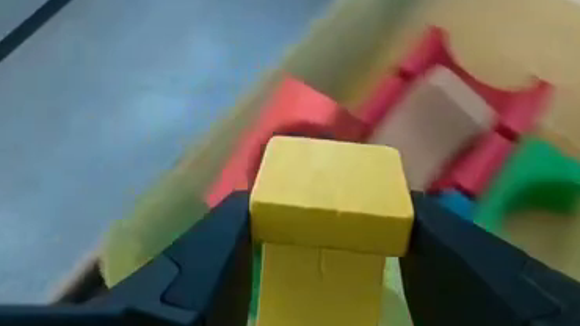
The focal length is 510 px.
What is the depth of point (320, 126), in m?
0.184
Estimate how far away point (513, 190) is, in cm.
19.3
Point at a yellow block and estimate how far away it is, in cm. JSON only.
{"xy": [331, 193], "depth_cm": 9.7}
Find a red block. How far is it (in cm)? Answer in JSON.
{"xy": [300, 112], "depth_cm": 18.8}
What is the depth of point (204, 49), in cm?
134.7
